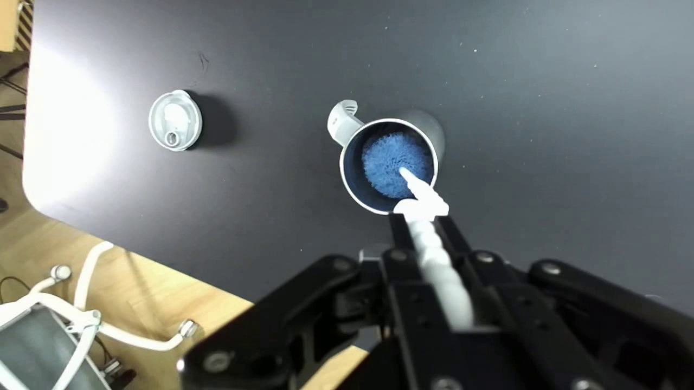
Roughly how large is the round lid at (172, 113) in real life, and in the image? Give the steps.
True size ≈ 9.3 cm
Opposite edges: (166, 93), (184, 150)
Apparent size = √((184 − 166)² + (150 − 93)²) = 60 px
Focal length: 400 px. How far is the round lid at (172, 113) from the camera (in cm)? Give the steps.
Distance from the camera = focal length × true size ÷ apparent size = 400 × 9.3 ÷ 60 = 62.0 cm
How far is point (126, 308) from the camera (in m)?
1.698
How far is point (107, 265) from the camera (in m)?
1.674
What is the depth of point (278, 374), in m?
0.086
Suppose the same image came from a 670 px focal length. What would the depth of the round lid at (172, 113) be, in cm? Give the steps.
Distance from the camera = focal length × true size ÷ apparent size = 670 × 9.3 ÷ 60 = 103.9 cm
